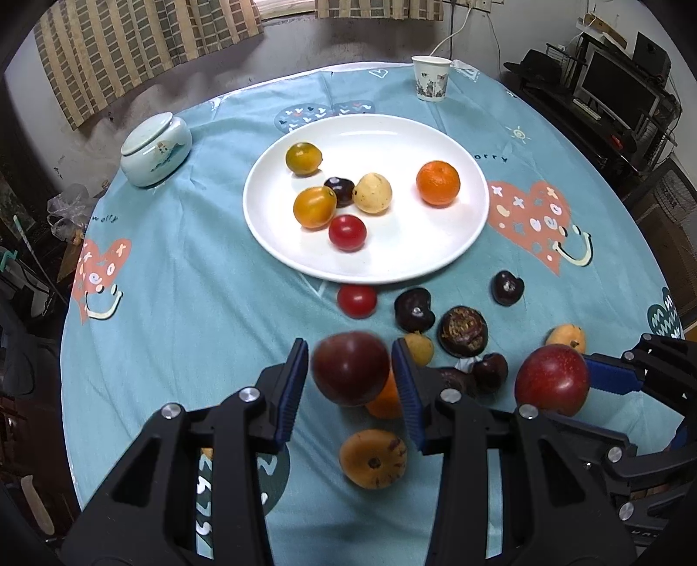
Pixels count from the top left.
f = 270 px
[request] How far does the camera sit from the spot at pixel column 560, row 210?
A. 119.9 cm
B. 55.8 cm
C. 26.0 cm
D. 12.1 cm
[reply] C. 26.0 cm
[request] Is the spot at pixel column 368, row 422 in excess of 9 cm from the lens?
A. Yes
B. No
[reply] A. Yes
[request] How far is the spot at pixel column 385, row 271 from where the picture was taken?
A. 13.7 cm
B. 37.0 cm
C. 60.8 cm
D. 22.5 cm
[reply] D. 22.5 cm
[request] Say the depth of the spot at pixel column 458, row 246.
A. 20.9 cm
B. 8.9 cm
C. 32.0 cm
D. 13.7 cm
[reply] A. 20.9 cm
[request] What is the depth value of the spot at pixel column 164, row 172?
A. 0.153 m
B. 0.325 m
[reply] B. 0.325 m
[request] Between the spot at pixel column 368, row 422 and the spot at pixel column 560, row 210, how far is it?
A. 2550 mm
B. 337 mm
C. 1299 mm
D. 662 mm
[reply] B. 337 mm
